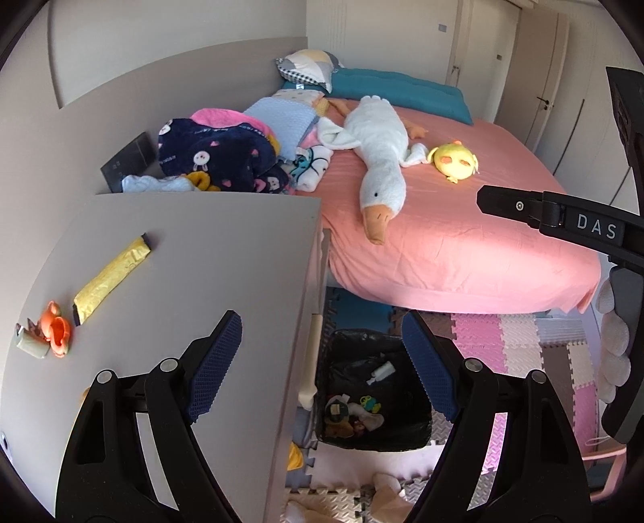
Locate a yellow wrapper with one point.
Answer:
[111, 276]

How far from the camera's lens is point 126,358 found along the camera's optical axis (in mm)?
171

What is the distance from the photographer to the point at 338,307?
3.417 feet

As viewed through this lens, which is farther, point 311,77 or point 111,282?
point 311,77

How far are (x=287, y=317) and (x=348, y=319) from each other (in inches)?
32.76

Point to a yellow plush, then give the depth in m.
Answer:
[455,161], 0.839 m

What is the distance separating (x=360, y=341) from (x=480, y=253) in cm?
50.2

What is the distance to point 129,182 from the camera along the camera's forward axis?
430mm

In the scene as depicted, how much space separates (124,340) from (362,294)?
2.674ft

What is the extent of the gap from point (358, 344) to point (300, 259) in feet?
1.993

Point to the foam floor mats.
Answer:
[523, 342]

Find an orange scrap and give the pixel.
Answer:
(56, 330)

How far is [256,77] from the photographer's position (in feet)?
3.415

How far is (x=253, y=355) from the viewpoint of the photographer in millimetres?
191

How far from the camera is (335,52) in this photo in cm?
198.0

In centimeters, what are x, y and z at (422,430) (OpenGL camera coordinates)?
(28.5, -50.1, -53.8)

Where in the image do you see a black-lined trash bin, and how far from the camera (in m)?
(419, 439), 0.526 m

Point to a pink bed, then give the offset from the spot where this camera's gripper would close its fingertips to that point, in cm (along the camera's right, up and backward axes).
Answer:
[463,241], offset (45.6, 7.9, -58.6)

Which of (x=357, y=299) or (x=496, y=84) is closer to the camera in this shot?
(x=357, y=299)

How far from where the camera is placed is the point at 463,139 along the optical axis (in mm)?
1190

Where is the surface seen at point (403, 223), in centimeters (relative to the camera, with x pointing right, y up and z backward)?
(24.2, 9.8, -72.3)

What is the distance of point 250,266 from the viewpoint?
0.818 feet

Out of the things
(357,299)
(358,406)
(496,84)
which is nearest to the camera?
(358,406)
